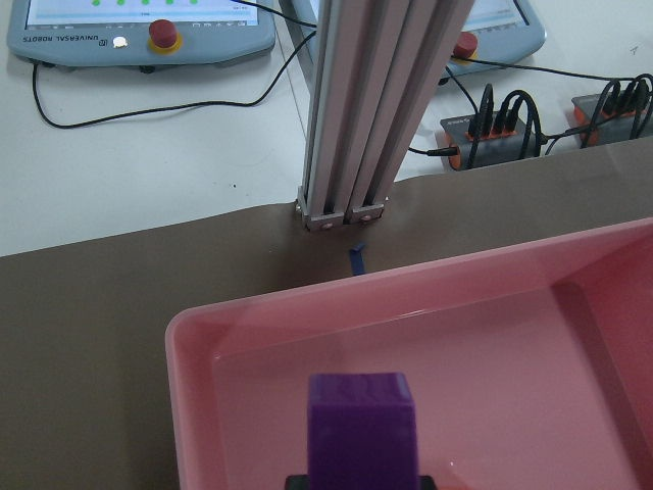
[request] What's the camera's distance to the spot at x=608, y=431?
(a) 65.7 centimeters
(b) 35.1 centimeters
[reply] b
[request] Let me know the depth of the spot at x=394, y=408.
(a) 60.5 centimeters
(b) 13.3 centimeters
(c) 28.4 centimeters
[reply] b
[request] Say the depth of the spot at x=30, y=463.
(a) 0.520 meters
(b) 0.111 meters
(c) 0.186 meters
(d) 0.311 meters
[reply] d
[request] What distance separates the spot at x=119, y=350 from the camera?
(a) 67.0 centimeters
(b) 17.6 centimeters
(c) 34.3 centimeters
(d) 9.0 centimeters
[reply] c
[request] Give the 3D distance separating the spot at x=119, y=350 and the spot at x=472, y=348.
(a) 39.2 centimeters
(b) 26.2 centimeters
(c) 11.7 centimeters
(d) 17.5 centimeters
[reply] b
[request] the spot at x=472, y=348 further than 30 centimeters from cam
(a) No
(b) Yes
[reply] b
